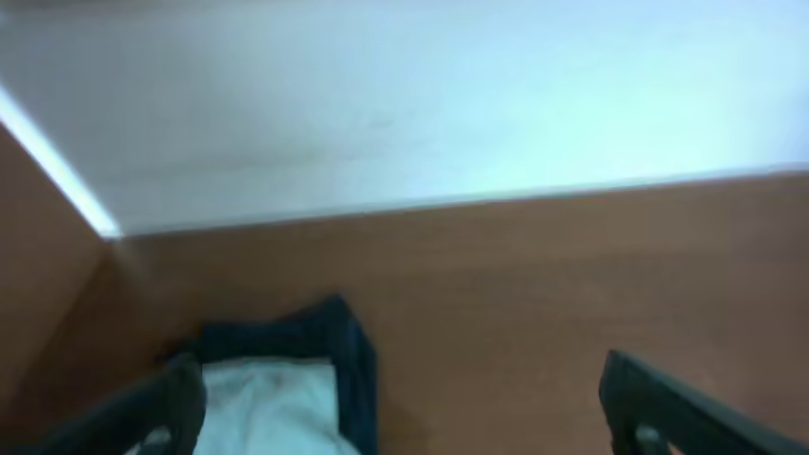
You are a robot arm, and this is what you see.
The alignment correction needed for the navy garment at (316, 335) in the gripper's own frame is 111mm left and 270mm down.
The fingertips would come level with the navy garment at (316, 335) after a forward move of 325mm.
